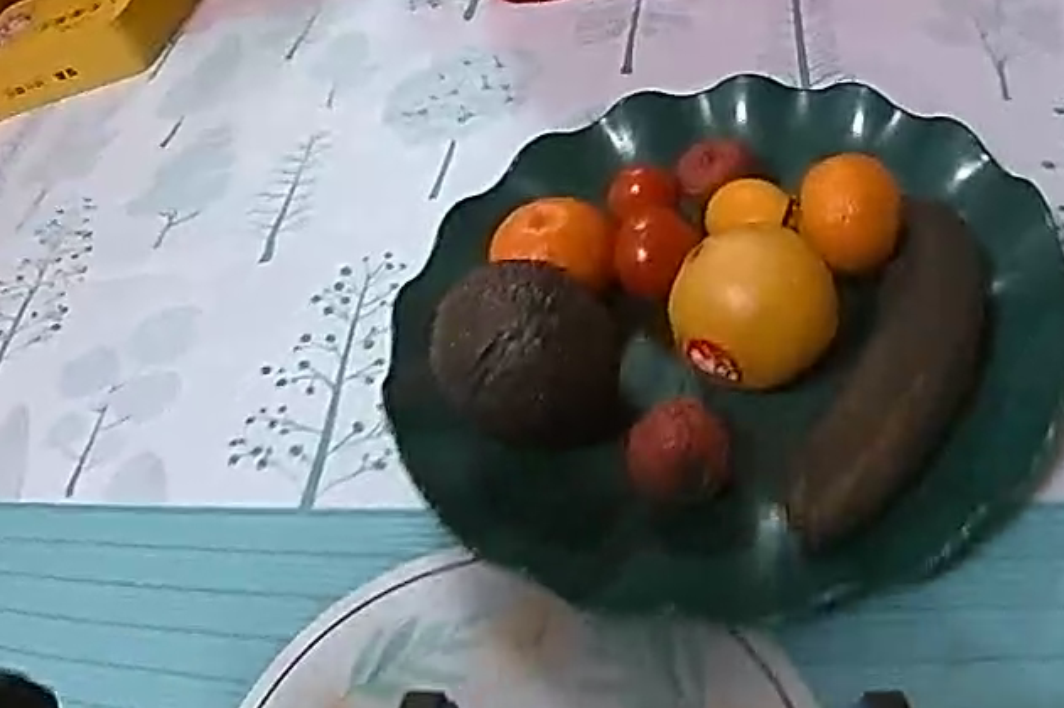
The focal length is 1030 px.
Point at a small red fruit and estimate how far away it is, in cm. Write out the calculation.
Position in the image: (675, 447)
Opposite edges: (668, 400), (689, 505)
Apparent size = sqrt((689 - 668)^2 + (505 - 400)^2) = 107 px
Actual size: about 3.3 cm
Distance from the camera = focal length * actual size / apparent size = 1030 * 3.3 / 107 = 31.8 cm
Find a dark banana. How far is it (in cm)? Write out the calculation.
Position in the image: (894, 383)
Opposite edges: (849, 365), (959, 416)
Apparent size = sqrt((959 - 849)^2 + (416 - 365)^2) = 121 px
Actual size: about 3.7 cm
Distance from the camera = focal length * actual size / apparent size = 1030 * 3.7 / 121 = 31.5 cm
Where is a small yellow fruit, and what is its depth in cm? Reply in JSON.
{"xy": [751, 206], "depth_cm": 35.7}
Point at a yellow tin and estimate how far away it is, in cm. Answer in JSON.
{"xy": [75, 58], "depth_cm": 59.4}
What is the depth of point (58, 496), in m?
0.395
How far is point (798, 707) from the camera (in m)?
0.289
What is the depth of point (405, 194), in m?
0.457
